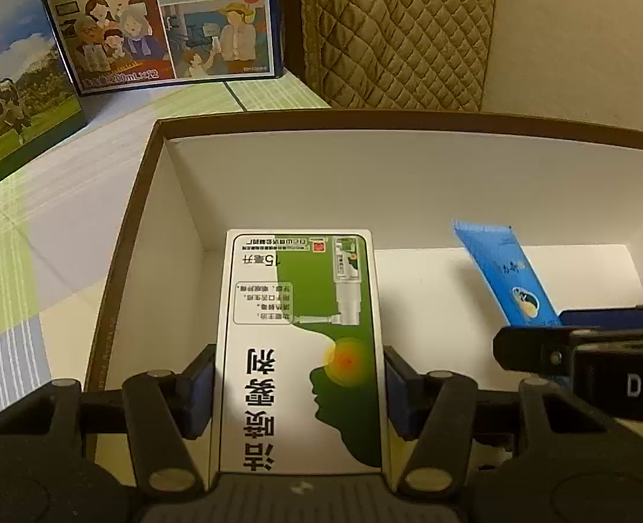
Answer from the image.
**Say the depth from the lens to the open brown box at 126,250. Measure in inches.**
6.6 inches

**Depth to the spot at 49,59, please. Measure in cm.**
29.6 centimeters

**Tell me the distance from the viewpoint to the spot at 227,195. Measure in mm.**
248 millimeters

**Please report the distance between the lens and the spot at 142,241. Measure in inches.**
7.1 inches

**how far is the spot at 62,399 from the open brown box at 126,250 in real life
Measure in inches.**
3.8 inches

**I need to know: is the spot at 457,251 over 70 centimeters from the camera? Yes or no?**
no

